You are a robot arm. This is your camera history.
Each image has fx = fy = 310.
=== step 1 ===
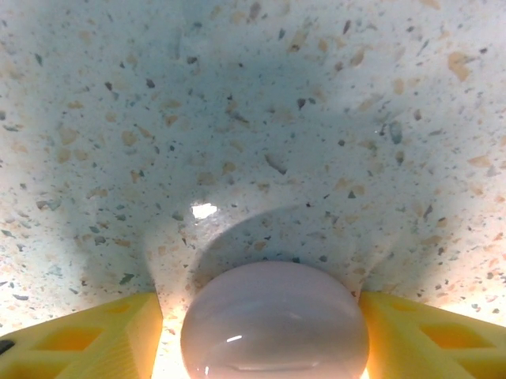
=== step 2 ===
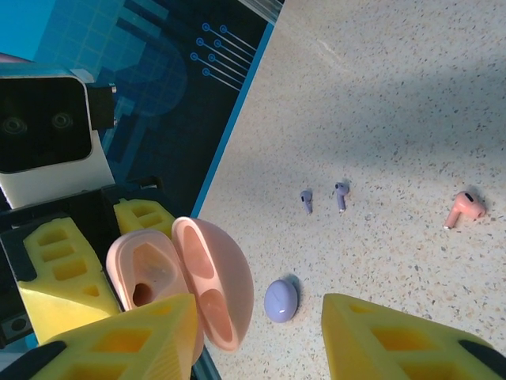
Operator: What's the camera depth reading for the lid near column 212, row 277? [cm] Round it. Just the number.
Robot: 10
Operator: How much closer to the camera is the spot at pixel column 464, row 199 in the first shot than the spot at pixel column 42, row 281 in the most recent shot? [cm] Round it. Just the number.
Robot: 3
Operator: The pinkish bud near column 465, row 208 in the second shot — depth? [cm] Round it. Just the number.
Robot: 23
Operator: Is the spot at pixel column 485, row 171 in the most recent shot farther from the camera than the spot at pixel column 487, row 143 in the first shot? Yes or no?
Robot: Yes.
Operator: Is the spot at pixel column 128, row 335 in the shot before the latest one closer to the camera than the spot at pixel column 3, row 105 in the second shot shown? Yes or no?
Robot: Yes.
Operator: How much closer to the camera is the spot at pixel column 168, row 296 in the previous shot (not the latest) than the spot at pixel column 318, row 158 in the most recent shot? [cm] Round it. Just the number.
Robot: 33
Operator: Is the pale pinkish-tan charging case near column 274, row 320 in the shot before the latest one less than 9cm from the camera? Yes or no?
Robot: Yes.
